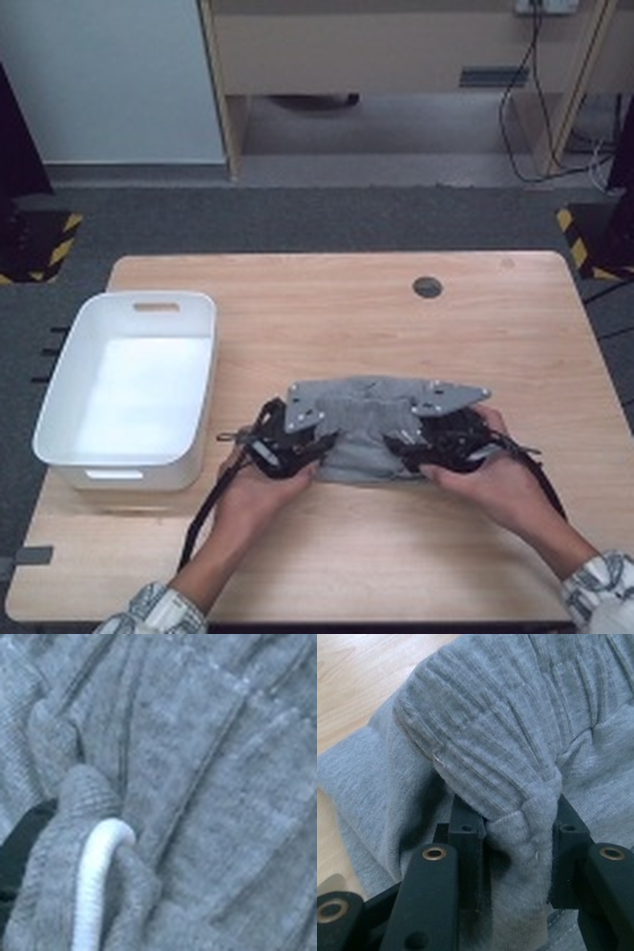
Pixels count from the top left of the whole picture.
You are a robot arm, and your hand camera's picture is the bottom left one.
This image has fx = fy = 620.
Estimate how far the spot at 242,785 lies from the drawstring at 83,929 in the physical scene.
Roughly 2.7 centimetres.
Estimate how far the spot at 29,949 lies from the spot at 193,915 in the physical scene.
Roughly 2.0 centimetres.
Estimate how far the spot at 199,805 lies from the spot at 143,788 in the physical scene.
Roughly 0.9 centimetres.
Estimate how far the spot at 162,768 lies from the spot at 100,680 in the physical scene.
Roughly 2.3 centimetres.
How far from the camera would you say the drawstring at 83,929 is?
About 7.1 centimetres.
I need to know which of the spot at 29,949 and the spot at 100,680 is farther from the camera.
the spot at 100,680
